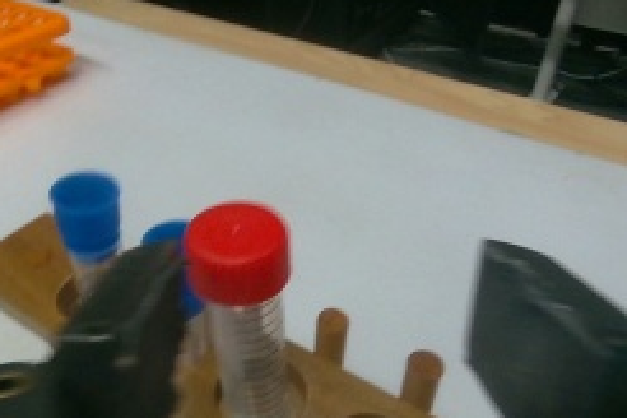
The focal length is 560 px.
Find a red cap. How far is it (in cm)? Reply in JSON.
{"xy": [238, 233], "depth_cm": 10.7}
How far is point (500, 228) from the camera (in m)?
0.306
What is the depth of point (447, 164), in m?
0.353
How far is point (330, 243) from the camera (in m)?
0.301
